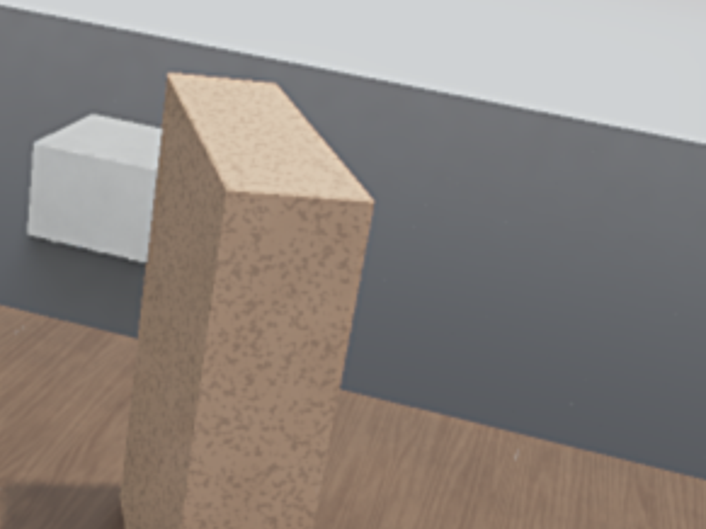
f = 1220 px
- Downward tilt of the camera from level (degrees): 19°
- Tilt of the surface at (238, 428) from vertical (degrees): 0°
